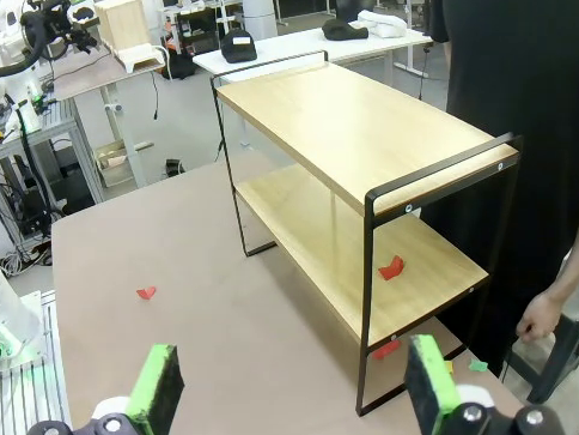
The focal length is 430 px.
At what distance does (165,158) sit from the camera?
10.051 feet

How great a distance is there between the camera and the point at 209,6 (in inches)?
188.47

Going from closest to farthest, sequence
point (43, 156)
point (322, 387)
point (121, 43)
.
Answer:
point (322, 387) < point (121, 43) < point (43, 156)

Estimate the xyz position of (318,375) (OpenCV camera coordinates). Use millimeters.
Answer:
(45, 234, 613)

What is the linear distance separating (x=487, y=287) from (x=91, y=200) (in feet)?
7.51

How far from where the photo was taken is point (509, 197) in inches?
17.58

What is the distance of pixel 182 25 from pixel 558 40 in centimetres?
504.9

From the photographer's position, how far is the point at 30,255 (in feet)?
7.17

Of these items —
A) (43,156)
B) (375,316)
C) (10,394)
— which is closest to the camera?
(375,316)

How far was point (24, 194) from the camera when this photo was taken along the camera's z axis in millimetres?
2298

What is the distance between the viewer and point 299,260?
58.2cm

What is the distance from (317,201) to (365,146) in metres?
0.25

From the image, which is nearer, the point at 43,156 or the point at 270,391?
the point at 270,391

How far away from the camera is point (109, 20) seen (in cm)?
196.2

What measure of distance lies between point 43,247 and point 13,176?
1.881 ft

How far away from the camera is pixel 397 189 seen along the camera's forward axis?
1.195 feet

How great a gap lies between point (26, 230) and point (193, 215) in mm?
1733

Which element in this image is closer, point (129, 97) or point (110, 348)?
point (110, 348)

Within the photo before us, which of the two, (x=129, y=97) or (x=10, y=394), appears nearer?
(x=10, y=394)

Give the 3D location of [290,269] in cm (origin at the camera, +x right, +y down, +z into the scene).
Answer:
(0.1, 9.6, 80.5)

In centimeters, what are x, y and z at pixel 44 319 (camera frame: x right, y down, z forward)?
(-59.2, 24.9, 91.5)

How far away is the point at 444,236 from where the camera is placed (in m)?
0.78

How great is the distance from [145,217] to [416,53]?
422.7 cm
